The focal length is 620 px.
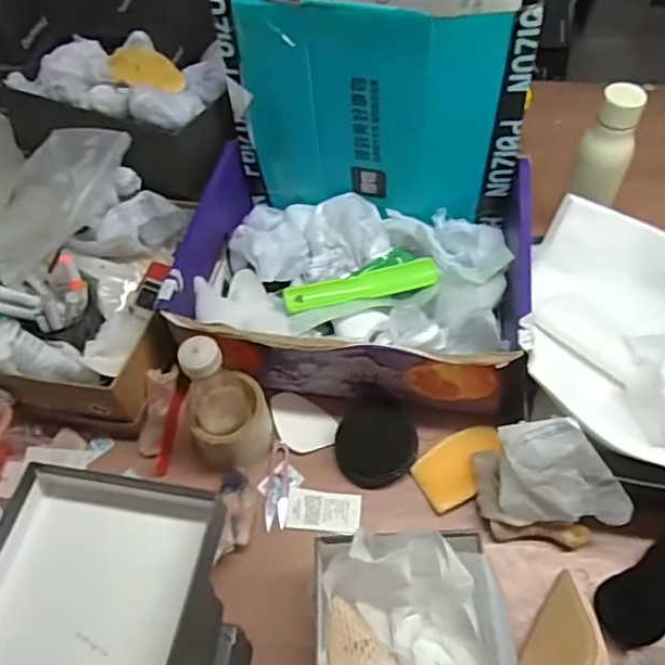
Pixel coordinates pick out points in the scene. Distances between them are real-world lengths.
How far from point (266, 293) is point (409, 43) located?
0.332 meters

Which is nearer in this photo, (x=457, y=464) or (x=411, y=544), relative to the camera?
(x=411, y=544)

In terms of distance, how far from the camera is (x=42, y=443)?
76.2 cm

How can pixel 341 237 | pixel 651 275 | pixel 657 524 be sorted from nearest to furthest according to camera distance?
pixel 657 524 → pixel 651 275 → pixel 341 237

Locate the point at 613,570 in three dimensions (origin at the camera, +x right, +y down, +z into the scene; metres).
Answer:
(0.285, 0.241, 0.631)

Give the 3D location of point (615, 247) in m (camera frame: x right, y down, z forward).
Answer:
(0.339, -0.101, 0.736)

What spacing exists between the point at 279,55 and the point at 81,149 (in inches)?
10.79

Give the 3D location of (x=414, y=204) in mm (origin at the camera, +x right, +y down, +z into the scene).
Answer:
(110, -171, 820)

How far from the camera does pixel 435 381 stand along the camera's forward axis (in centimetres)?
69.5

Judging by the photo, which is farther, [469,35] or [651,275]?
[651,275]

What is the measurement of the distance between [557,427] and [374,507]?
22.3cm

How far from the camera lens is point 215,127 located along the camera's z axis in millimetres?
808

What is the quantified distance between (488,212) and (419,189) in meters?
0.101

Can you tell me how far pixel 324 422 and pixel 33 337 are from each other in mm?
357

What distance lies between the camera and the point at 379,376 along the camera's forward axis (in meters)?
0.688

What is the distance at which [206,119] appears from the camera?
2.626ft

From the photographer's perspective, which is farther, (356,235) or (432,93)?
(356,235)

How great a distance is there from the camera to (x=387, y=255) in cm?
80.8

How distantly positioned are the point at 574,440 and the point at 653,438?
111 mm

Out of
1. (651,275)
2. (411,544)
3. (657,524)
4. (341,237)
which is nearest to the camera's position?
(411,544)

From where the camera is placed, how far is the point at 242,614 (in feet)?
2.065

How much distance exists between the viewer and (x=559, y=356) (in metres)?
0.734

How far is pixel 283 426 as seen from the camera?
0.745 metres
